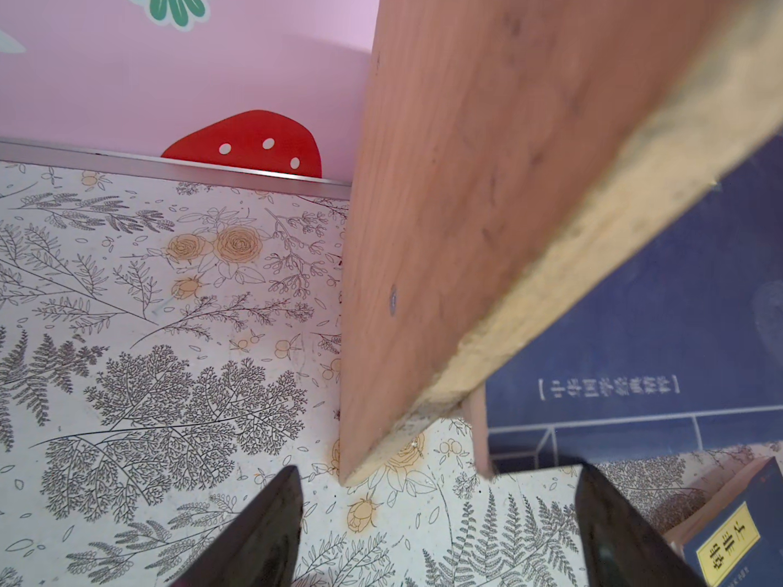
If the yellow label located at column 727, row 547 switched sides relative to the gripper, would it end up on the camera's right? no
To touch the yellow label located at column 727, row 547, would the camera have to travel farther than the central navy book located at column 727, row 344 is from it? yes
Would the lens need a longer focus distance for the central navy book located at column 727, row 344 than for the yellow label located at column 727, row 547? no
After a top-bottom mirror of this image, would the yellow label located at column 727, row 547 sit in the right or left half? right
